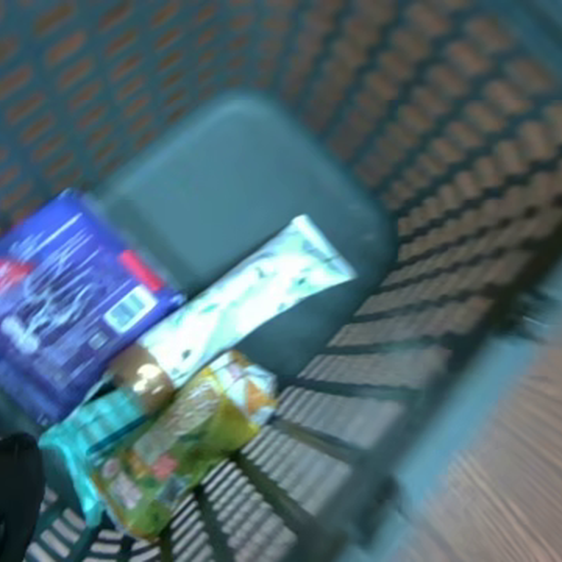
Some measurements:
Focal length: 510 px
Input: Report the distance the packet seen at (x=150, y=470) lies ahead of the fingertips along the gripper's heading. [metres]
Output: 0.176 metres.
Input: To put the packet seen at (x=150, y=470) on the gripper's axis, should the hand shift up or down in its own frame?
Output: Down.
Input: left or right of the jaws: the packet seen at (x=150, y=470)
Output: Left.
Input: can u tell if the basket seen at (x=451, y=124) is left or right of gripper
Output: Right.
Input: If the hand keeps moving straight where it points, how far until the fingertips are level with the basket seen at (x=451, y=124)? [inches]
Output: 12.0 inches.
